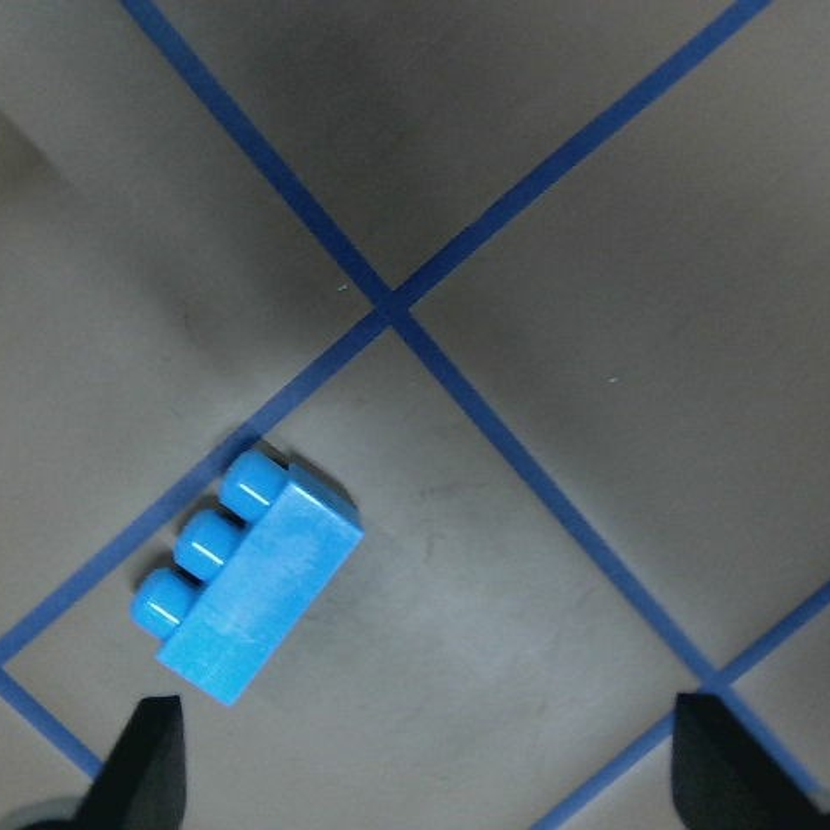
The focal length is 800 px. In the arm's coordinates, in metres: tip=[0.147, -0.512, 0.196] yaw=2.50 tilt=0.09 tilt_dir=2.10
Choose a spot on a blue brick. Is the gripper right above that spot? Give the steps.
Blue brick: pixel (251, 578)
Going straight down, the gripper lands at: (365, 484)
Error right in the picture: about -0.048 m
Error up in the picture: about -0.029 m
Picture right, in the arm's axes = (cos(yaw), sin(yaw)) = (cos(2.50), sin(2.50)) = (-0.801, 0.598)
Picture up, in the arm's axes = (-sin(yaw), cos(yaw)) = (-0.598, -0.801)
Move = error right * picture right + error up * picture up = -0.048 * (-0.801, 0.598) + (-0.029) * (-0.598, -0.801) = (0.056, -0.005) m
New position = tip + move = (0.147, -0.512) + (0.056, -0.005) = (0.203, -0.517) m
Distance to move = sqrt(0.056^2 + (-0.005)^2) = 0.056 m
Lined up (within 0.02 m)? 0.056 >= 0.02, so no
